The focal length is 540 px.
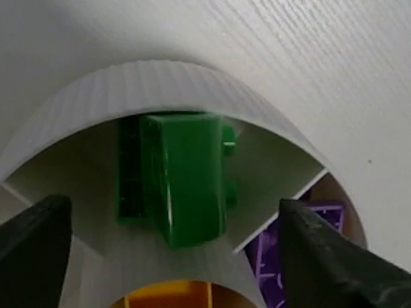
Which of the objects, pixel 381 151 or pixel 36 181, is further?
pixel 381 151

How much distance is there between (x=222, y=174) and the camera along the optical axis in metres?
0.154

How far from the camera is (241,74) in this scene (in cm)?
25.9

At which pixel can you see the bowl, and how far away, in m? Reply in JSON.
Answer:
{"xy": [162, 81], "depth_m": 0.180}

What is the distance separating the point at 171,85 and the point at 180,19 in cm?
7.9

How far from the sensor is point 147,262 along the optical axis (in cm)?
15.9

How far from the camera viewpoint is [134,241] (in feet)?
0.552

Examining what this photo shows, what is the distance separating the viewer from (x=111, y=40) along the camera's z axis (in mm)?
243

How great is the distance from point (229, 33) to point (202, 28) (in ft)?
0.043

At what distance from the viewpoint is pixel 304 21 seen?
0.834ft

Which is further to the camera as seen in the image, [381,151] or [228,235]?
[381,151]

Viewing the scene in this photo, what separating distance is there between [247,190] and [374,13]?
124mm

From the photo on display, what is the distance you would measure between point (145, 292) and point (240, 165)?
0.058 m

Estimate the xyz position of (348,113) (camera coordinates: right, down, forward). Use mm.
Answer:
(73, -21, 276)

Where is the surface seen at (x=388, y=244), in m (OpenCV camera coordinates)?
(0.105, 0.052, 0.311)

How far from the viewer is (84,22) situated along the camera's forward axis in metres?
0.238

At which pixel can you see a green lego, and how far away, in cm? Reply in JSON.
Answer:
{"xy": [191, 177], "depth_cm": 15.0}

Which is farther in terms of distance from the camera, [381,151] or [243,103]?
[381,151]

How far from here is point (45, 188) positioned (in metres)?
0.176
